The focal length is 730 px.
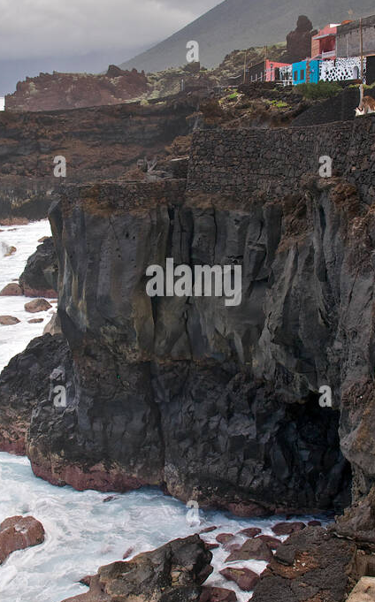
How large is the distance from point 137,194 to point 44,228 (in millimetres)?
39620

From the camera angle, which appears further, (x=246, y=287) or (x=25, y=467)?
(x=25, y=467)

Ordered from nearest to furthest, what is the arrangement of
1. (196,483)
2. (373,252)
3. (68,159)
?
(373,252) → (196,483) → (68,159)

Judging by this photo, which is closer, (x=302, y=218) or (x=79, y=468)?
(x=302, y=218)

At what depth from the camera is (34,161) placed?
6387 centimetres

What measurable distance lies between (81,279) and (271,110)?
1235cm

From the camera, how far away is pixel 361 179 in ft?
46.2

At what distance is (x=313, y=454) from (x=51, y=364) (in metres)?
9.98

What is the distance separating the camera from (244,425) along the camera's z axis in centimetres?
2003

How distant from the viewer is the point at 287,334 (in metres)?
17.0

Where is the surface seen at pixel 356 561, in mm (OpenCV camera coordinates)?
(1839, 2833, 7822)

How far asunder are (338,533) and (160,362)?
524 inches

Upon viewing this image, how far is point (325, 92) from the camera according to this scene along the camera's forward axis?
103 ft

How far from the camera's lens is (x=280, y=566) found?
8.04 metres

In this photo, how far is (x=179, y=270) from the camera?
2095 cm

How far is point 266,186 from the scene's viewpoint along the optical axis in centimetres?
1894

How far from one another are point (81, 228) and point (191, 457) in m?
7.38

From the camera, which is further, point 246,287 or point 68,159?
point 68,159

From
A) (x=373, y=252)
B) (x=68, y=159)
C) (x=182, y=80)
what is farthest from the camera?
(x=182, y=80)

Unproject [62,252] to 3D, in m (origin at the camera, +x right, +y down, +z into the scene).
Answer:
(-4.00, -1.55, 23.44)

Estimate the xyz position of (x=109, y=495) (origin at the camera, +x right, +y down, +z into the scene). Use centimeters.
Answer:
(-230, 573, 2132)

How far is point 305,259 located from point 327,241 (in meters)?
1.39

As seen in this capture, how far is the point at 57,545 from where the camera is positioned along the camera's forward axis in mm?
18360
